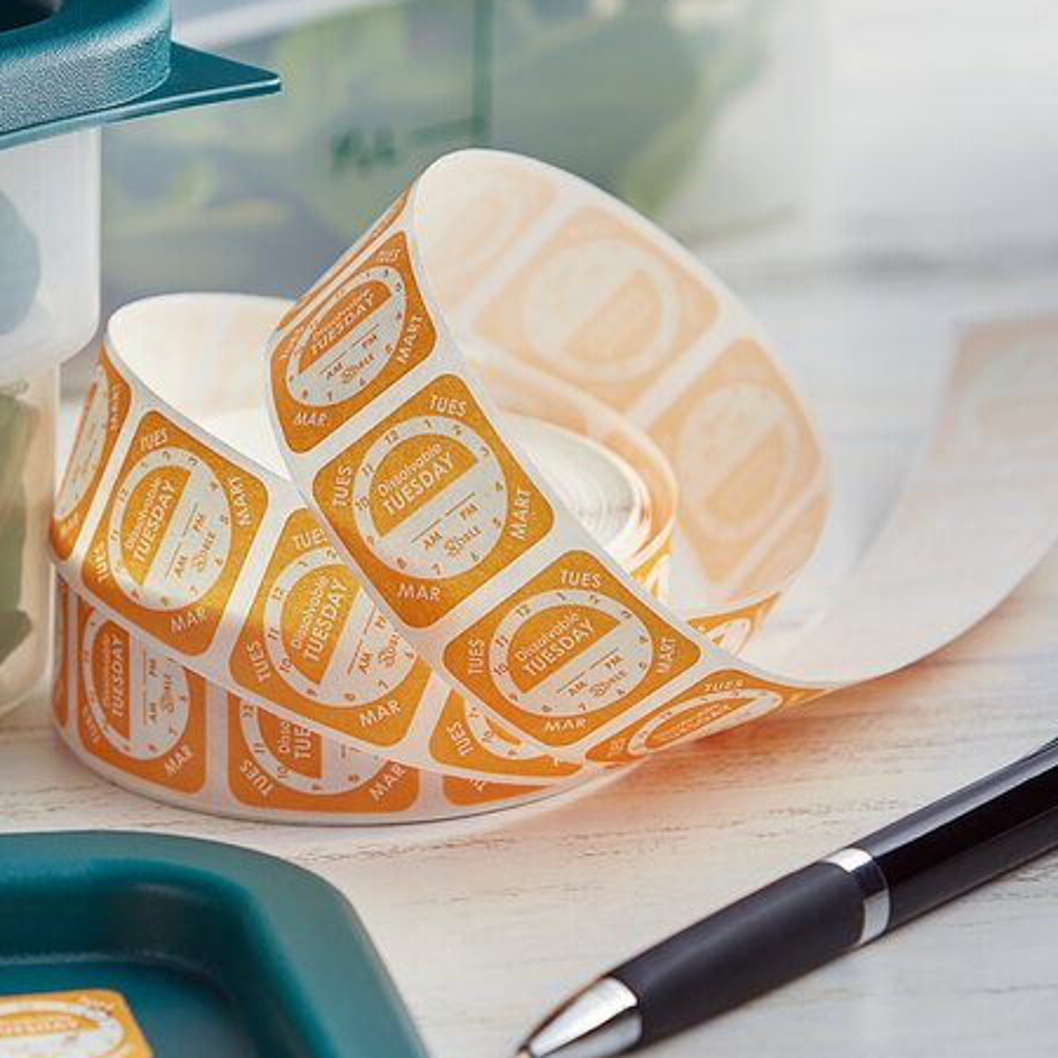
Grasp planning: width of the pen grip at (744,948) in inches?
0.4 inches
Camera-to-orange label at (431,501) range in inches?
19.9 inches
